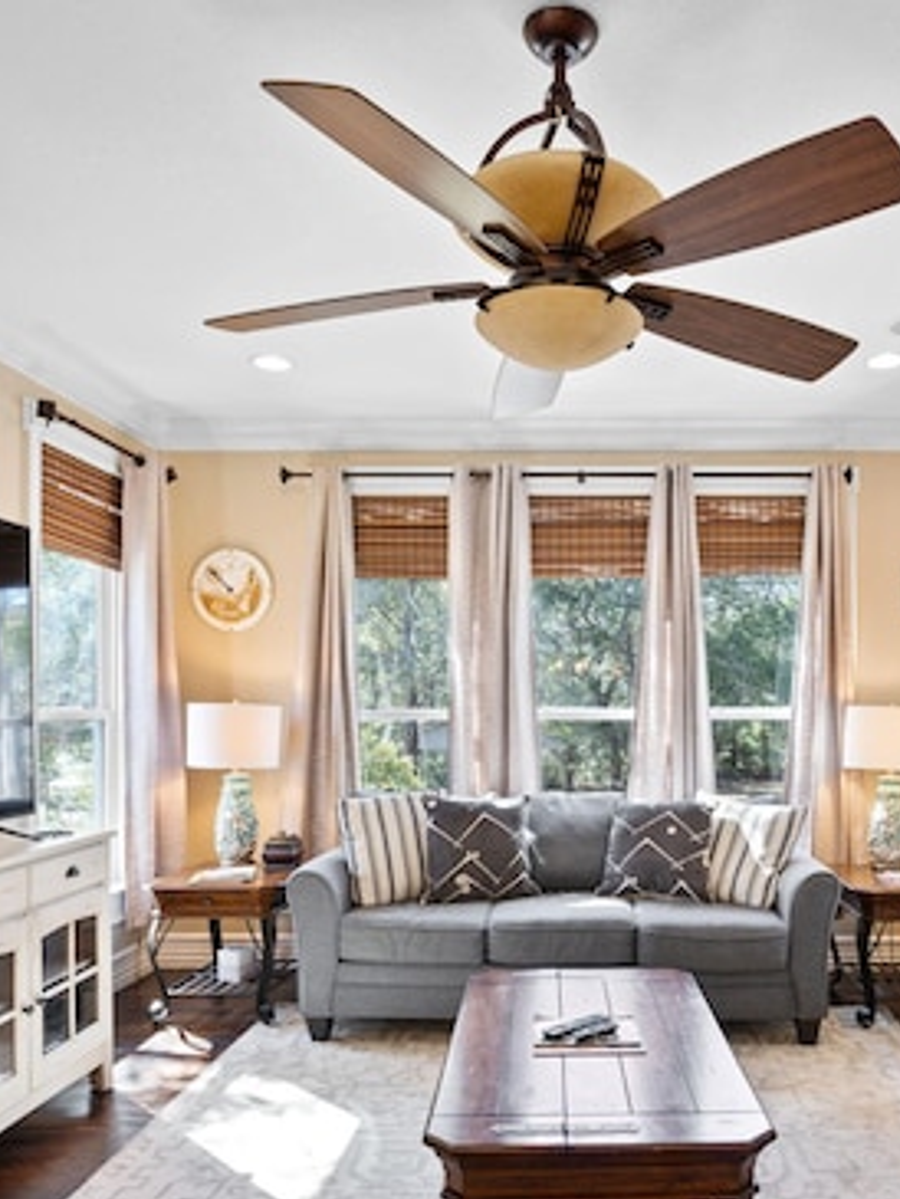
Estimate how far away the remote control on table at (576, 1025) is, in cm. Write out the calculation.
Edges: (537, 1035), (615, 1022)
Physical size ~ 21.0 cm
Size in the image = sqrt((615 - 537)**2 + (1035 - 1022)**2) = 79 px
Focal length ~ 990 px
Depth = focal length * physical size / size in the image = 990 * 21.0 / 79 = 263.2 cm
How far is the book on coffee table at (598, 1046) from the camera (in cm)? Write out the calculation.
Edges: (531, 1047), (644, 1038)
Physical size ~ 29.1 cm
Size in the image = sqrt((644 - 531)**2 + (1047 - 1038)**2) = 113 px
Depth = focal length * physical size / size in the image = 990 * 29.1 / 113 = 254.9 cm
